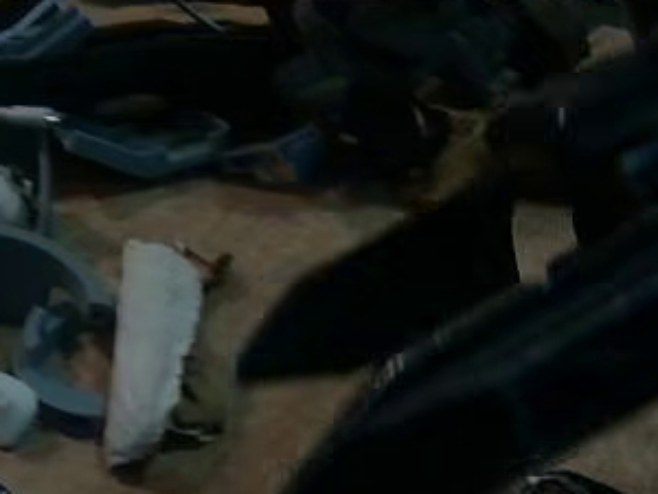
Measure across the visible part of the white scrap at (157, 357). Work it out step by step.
True span ≈ 2.2 cm
Endpoints: (115, 353), (183, 360)
Apparent span = √((183 − 115)² + (360 − 353)²) = 68 px
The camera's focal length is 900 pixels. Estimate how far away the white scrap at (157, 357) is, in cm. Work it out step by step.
Distance from the camera = focal length × true span ÷ apparent span = 900 × 2.2 ÷ 68 = 29.1 cm
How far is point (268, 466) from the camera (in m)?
0.272
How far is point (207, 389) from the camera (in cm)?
29.9
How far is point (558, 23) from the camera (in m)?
0.414
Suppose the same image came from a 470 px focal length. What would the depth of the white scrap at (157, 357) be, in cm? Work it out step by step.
Distance from the camera = focal length × true span ÷ apparent span = 470 × 2.2 ÷ 68 = 15.2 cm
